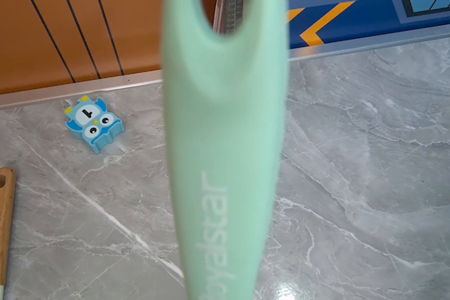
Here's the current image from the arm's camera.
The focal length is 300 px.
- the small blue toy @ <96, 125> width estimate (centimeters): 6.6
- the small blue toy @ <96, 125> depth estimate (centimeters): 38.0
- the dark wooden handle @ <3, 178> distance from the small blue toy @ <96, 125> (centimeters): 11.6
- the dark wooden handle @ <3, 178> range from camera (centimeters): 34.8
